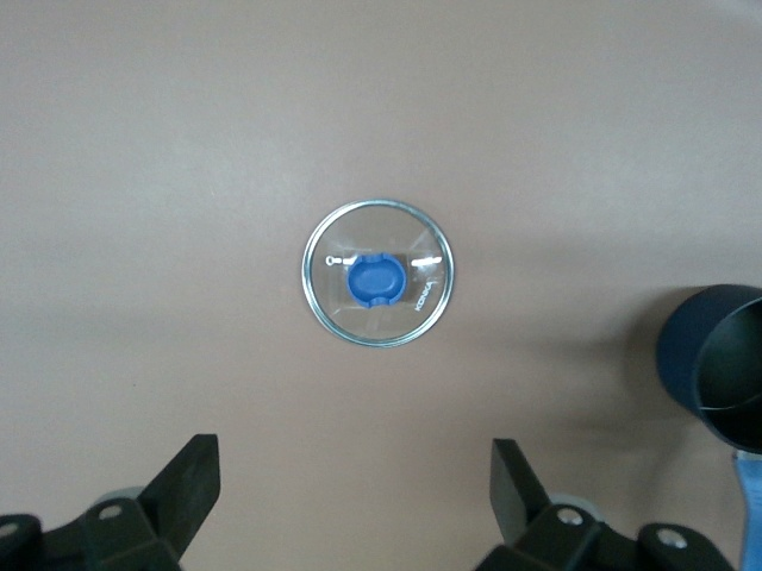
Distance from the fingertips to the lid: 322 millimetres.
